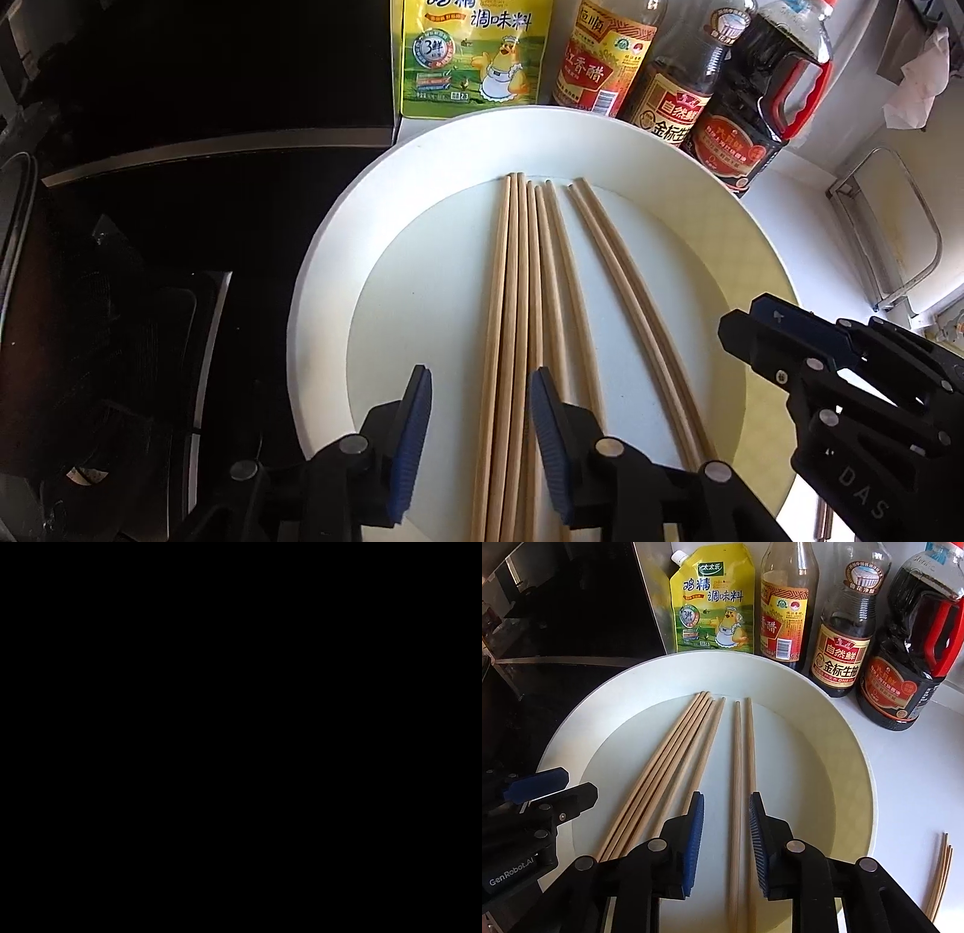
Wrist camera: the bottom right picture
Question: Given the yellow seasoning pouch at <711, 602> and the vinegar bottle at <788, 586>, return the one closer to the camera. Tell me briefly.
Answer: The vinegar bottle, I think.

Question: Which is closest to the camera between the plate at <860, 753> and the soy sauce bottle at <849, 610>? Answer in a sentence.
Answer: The plate is in front.

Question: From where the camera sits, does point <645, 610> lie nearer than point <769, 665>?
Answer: No

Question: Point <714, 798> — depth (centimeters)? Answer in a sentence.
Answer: It's roughly 20.8 cm from the lens.

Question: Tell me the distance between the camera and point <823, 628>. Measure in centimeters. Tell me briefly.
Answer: Close to 23.1 cm.

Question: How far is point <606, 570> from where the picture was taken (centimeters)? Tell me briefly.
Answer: About 22.8 cm from the camera.

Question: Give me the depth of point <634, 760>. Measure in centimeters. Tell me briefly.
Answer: Maybe 23.7 cm.

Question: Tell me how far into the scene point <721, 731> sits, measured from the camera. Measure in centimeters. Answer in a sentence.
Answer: It's roughly 24.7 cm from the lens.

